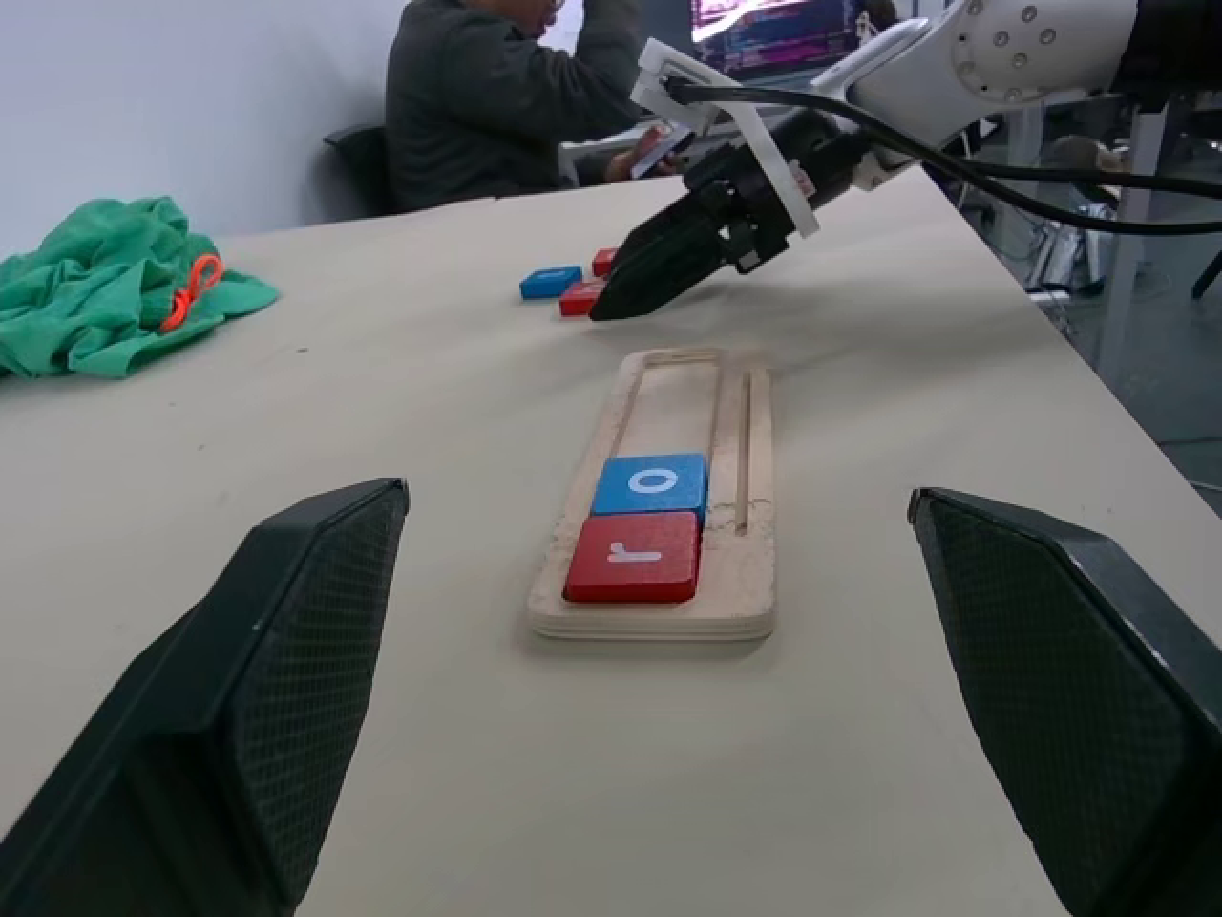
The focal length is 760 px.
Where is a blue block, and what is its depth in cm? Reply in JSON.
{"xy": [646, 482], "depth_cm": 21.9}
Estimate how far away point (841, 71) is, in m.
0.329
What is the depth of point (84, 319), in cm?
43.8
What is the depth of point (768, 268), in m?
0.412
